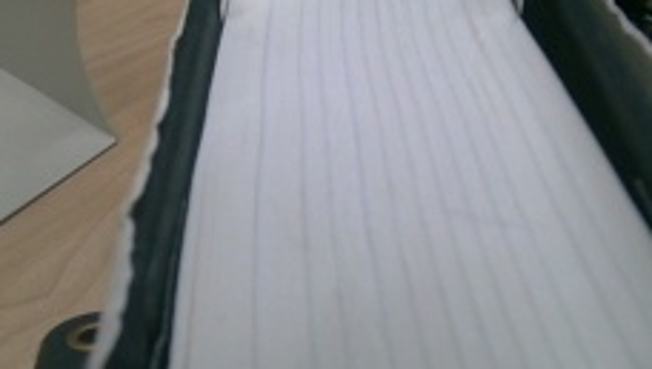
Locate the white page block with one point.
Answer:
[407, 204]

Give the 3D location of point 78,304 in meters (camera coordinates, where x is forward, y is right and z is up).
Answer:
(0.255, -0.102, -0.050)

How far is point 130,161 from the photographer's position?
0.317m

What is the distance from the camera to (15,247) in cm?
26.4

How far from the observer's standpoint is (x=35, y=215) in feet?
0.913

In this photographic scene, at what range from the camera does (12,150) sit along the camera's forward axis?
29.8 centimetres

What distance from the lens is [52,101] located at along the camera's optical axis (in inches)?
12.82

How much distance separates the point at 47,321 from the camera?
0.807ft

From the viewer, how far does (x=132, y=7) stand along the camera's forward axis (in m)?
0.411

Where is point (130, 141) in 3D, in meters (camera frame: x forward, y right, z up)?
(0.327, -0.103, 0.023)

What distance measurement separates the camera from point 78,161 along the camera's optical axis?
30.5cm
